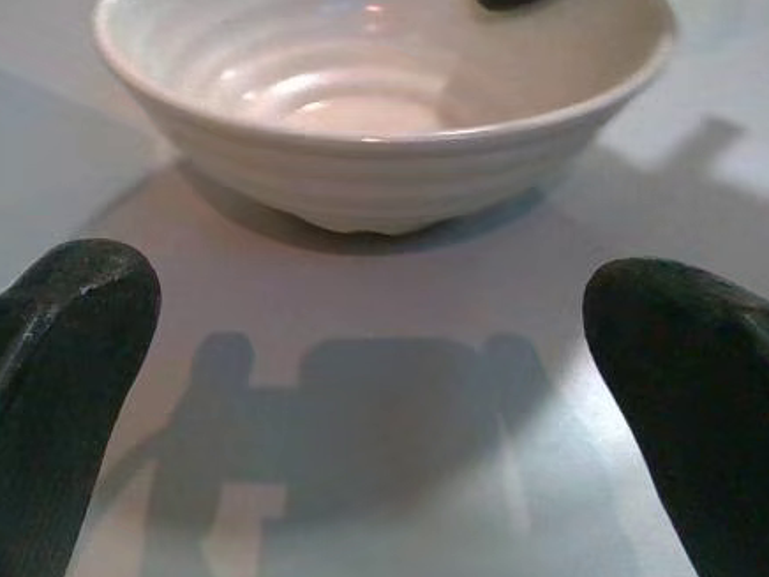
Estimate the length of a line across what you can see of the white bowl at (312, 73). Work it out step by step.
True size ~ 12.6 cm
Edge pixels: (117, 73), (655, 73)
Size in pixels = 655 - 117 = 538 px
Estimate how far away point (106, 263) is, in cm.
8.8
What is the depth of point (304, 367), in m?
0.18
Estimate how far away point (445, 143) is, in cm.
14.9
